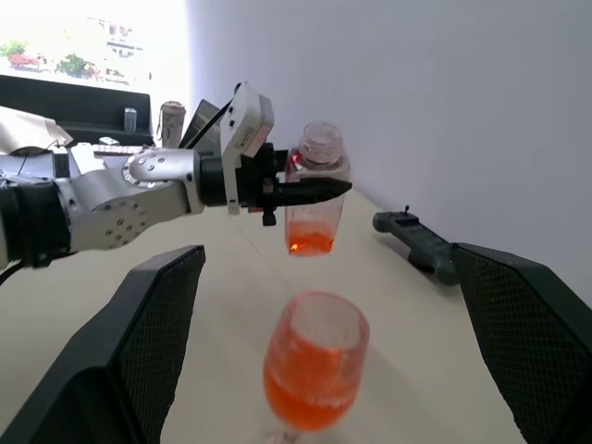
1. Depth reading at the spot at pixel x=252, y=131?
Approx. 0.30m
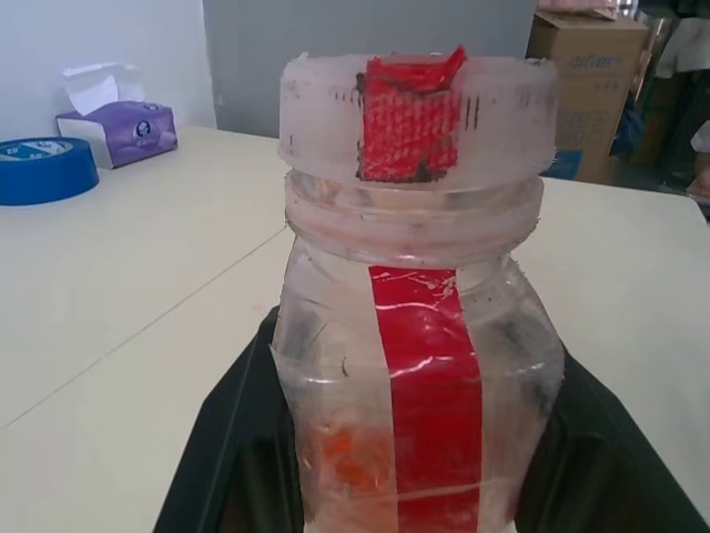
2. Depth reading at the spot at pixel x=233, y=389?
Approx. 0.07m
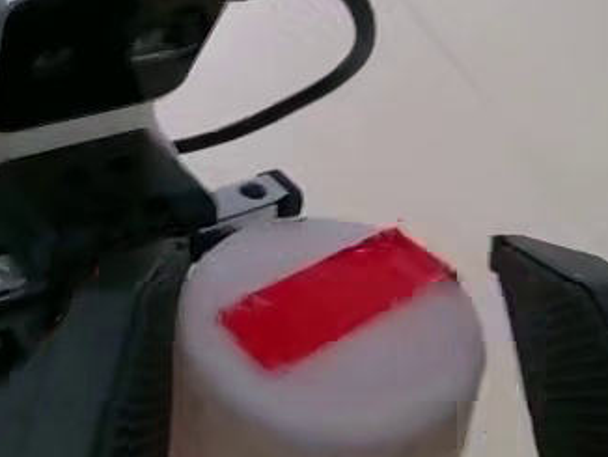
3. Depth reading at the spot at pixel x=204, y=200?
Approx. 0.16m
